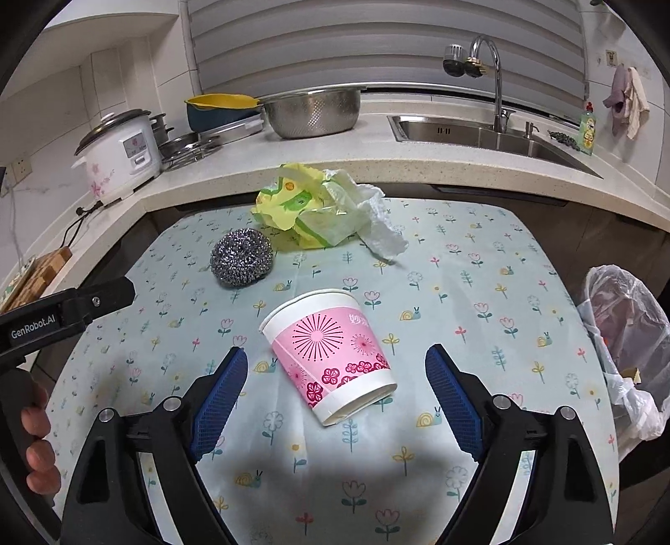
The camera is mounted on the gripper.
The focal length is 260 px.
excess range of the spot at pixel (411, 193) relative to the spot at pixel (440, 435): 25.1 cm.
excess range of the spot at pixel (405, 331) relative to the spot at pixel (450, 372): 12.7 cm.
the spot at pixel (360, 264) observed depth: 28.9 cm.
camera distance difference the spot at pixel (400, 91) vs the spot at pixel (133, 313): 45.3 cm.
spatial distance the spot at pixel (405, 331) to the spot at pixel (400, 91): 91.2 cm.
